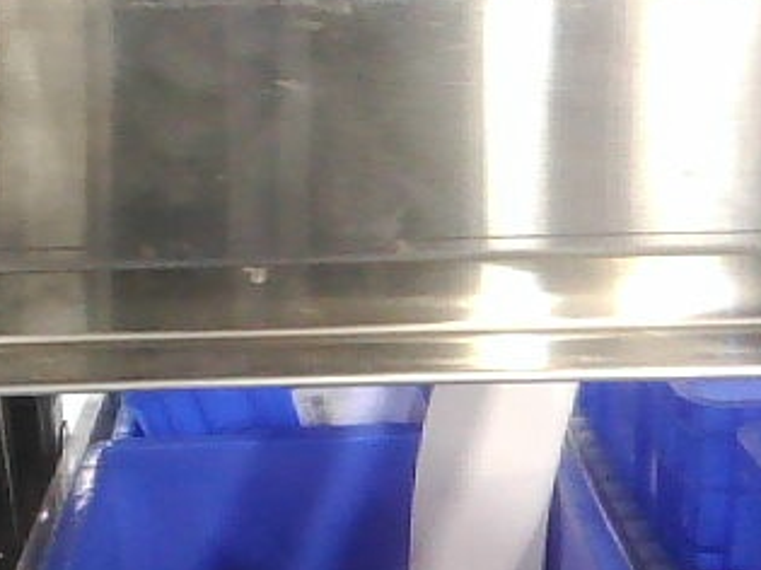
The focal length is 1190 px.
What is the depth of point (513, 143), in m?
0.27
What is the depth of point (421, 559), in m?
0.89
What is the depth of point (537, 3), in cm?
25.8
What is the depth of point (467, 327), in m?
0.31
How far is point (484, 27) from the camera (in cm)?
25.9
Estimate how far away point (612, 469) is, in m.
1.19
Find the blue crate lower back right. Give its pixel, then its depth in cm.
(684, 435), 99.3 cm
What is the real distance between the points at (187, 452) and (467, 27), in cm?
67.7
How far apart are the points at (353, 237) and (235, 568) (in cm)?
68.4
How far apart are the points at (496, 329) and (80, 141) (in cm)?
11.8
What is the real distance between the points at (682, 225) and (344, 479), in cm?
65.0
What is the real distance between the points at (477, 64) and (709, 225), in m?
0.07
